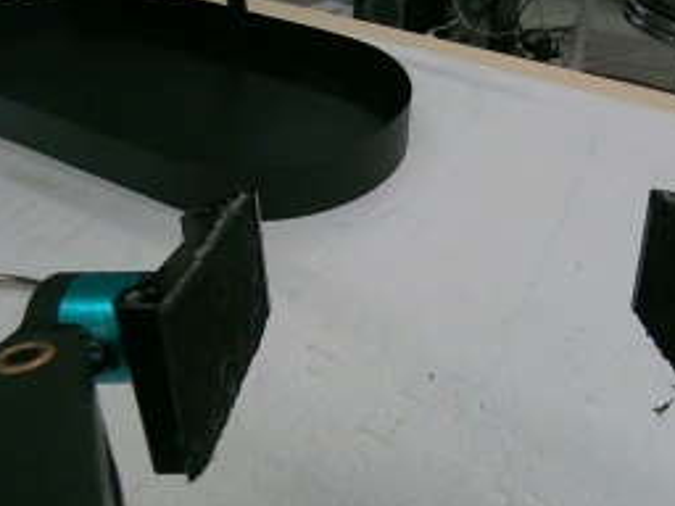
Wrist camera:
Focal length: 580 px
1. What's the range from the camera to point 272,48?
approx. 38.4cm
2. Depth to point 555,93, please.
approx. 35.9cm
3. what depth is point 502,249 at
approx. 24.8cm
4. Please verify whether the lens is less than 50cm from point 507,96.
yes
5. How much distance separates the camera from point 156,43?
approx. 41.8cm
